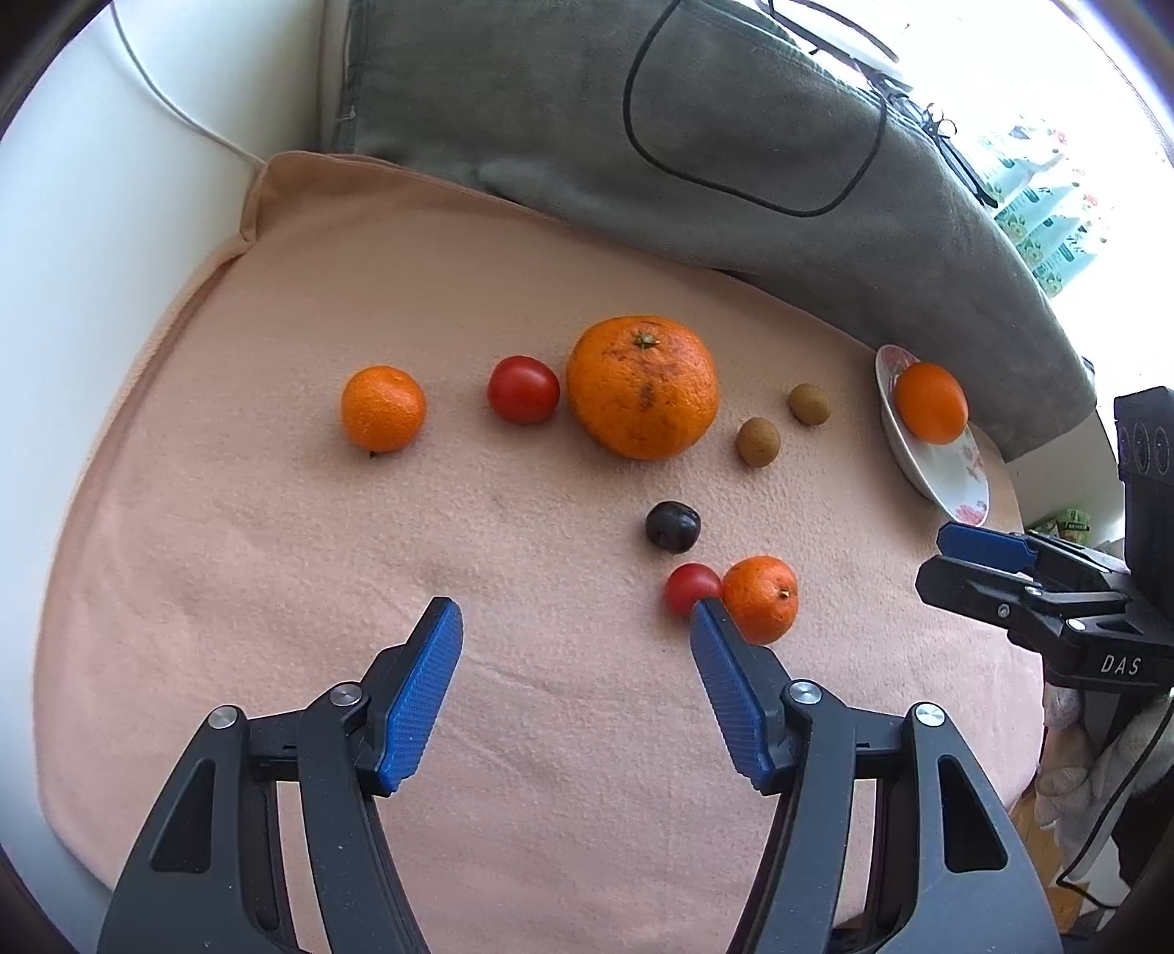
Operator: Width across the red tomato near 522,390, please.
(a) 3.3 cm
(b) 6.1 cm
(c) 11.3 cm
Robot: a
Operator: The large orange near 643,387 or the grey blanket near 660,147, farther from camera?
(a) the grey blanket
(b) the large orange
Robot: a
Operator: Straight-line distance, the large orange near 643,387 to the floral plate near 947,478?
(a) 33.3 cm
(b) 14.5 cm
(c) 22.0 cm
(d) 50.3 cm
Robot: a
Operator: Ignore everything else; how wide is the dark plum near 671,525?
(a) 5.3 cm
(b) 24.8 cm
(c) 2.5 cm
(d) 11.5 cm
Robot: c
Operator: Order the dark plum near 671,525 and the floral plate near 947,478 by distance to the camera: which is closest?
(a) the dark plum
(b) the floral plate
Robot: a
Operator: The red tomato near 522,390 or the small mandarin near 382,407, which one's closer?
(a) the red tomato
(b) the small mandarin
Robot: b
